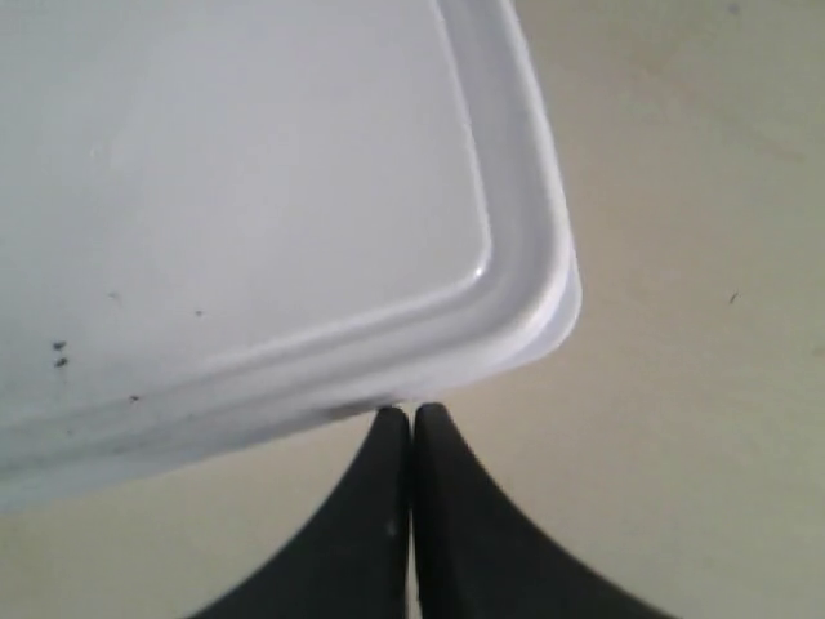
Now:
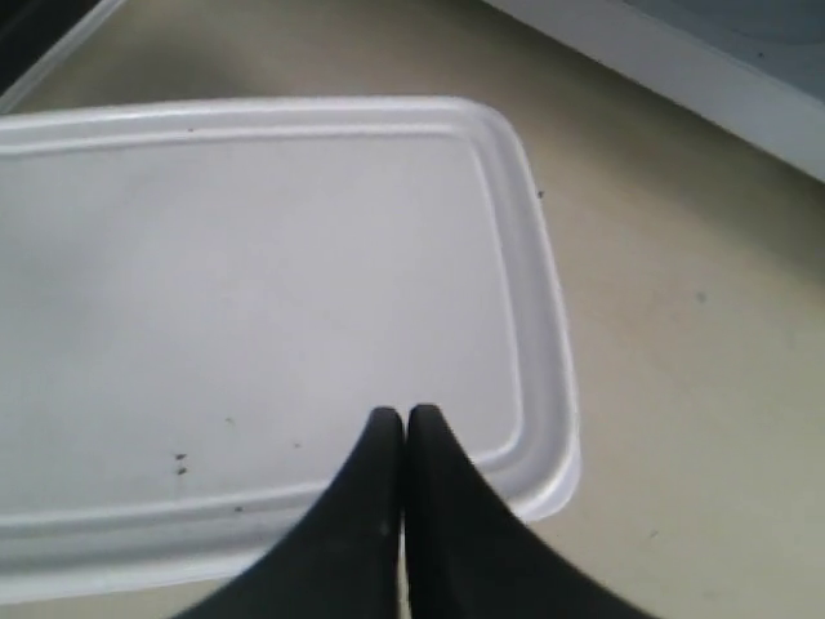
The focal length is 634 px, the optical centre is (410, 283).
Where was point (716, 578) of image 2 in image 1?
[814, 345]
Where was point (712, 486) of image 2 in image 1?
[791, 243]
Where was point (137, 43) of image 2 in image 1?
out of view
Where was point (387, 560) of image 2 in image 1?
on the gripper
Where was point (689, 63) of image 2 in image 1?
out of view
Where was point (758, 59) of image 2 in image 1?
out of view
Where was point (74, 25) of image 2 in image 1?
out of view
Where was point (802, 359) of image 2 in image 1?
out of view
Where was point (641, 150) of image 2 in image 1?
out of view
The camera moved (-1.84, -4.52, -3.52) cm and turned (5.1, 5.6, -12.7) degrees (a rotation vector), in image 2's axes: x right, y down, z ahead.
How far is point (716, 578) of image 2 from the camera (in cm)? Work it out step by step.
Match in image 1: (814, 345)
Lens distortion: small
With the camera's turn undone = (814, 345) rotated by (-5.1, -5.6, 12.7) degrees = (710, 475)
Disparity in y = 475 - 578 = -103 px
Pixels from centre = 475 - 283 = 192 px
Depth = (focal length * move down - pixels from centre * move ahead) / disparity = (634 * (-4.52) - 192 * (-3.52)) / (-103) = (-2865.68 - (-675.84)) / (-103) = -2189.84 / (-103) = 21.3 cm
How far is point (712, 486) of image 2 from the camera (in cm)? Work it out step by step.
Match in image 1: (791, 243)
Lens distortion: small
With the camera's turn undone = (791, 243) rotated by (-5.1, -5.6, 12.7) degrees = (706, 374)
Disparity in y = 374 - 486 = -112 px
Pixels from centre = 374 - 283 = 91 px
Depth = (focal length * move down - pixels from centre * move ahead) / disparity = (634 * (-4.52) - 91 * (-3.52)) / (-112) = (-2865.68 - (-320.32)) / (-112) = -2545.36 / (-112) = 22.7 cm
